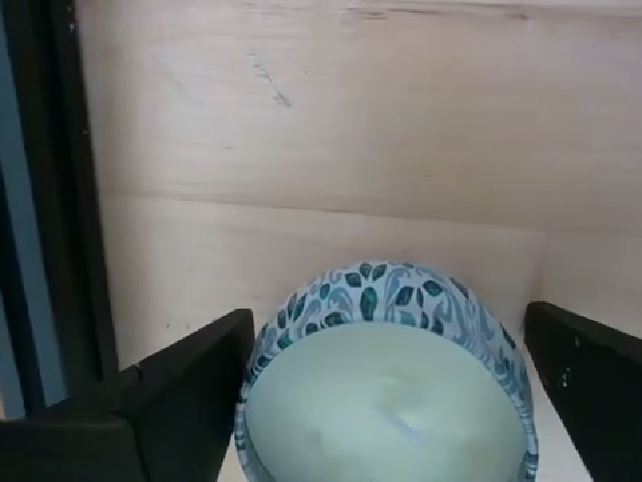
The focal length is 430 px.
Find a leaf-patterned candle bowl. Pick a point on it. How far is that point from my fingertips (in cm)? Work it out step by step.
Where the fingertips would meet: pixel (388, 321), depth: about 11.0 cm
Leaf-patterned candle bowl: pixel (384, 372), depth: about 8.4 cm
Ahead = object depth - fingertip depth = 8.4 - 11.0 = -2.6 cm
Right of the fingertips: about -0.3 cm
Down from the fingertips: about 0.6 cm
Total distance = sqrt(ahead^2 + right^2 + down^2) = sqrt((-2.6)^2 + (-0.3)^2 + 0.6^2) = 2.7 cm
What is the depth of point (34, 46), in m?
0.091
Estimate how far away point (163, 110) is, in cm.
9.4
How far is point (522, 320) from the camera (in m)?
0.099
